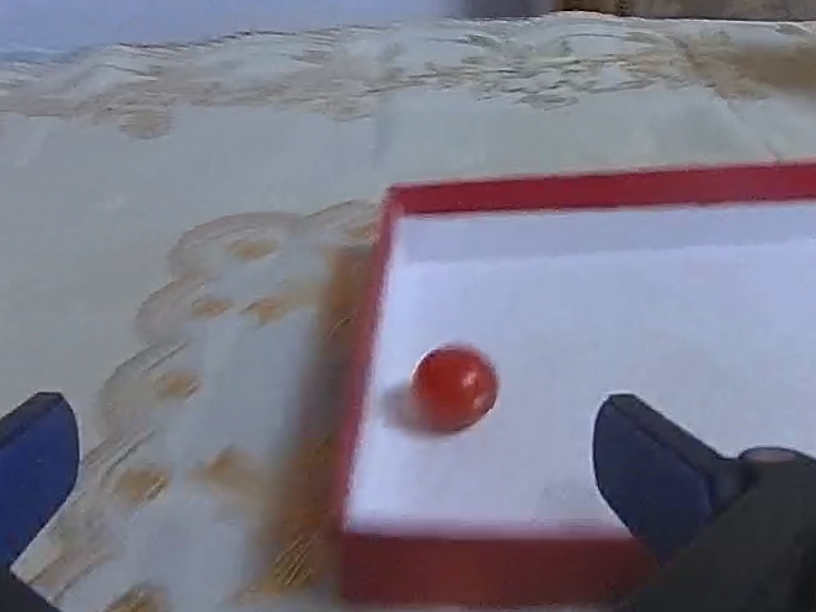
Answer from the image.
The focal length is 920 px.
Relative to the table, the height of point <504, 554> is 0.03 m.
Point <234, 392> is 0.00 m above the table.
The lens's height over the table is 0.19 m.
